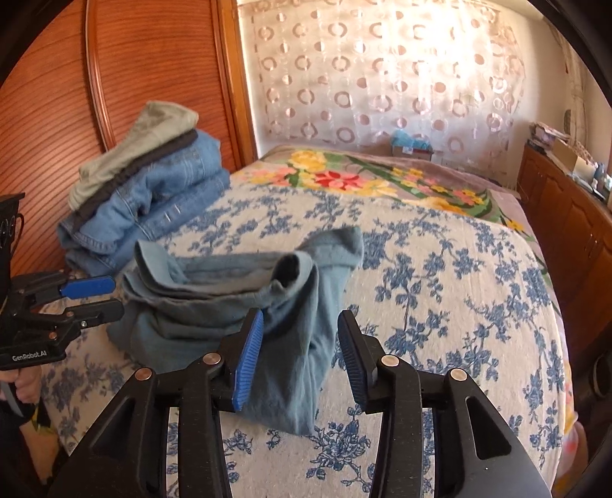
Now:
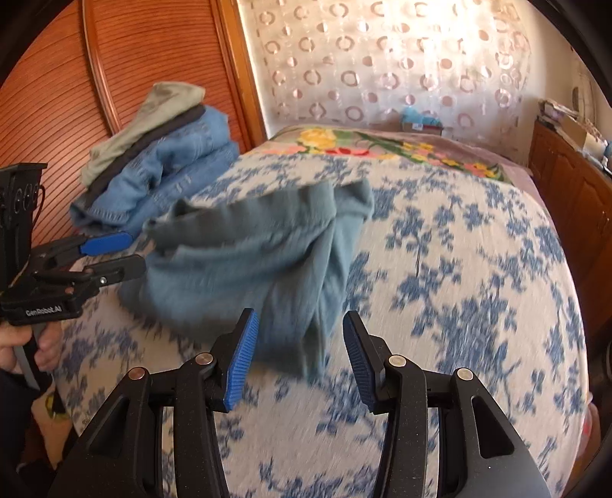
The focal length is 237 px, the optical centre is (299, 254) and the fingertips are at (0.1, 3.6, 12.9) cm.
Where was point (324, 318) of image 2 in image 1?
[314, 376]
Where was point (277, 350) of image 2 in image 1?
[270, 406]
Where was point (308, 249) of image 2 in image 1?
[297, 306]
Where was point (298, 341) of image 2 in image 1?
[288, 395]
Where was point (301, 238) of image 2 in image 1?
[290, 294]
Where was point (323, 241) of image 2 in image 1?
[311, 296]
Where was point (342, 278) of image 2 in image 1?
[331, 336]
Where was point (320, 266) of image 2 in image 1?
[308, 321]
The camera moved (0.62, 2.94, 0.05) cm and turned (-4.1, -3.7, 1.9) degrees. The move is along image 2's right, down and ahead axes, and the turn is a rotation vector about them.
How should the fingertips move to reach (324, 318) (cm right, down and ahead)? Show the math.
In image 1: (314, 376)
Lens distortion: too large to triangulate
Depth ≈ 14.4 cm
Right of the camera ≈ 1.6 cm
Down from the camera ≈ 4.1 cm
Offset = (right, down, depth) − fingertips = (1.6, 4.1, 14.4) − (0.1, 3.6, 12.9) = (1.5, 0.5, 1.5) cm
Would closing now pinch that exact spot? maybe
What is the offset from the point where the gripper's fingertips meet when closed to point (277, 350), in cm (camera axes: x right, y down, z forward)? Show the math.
In image 1: (270, 406)
Lens distortion: too large to triangulate
Depth ≈ 13.3 cm
Right of the camera ≈ -1.3 cm
Down from the camera ≈ 5.7 cm
Offset = (right, down, depth) − fingertips = (-1.3, 5.7, 13.3) − (0.1, 3.6, 12.9) = (-1.4, 2.1, 0.4) cm
Would closing now pinch that exact spot? no
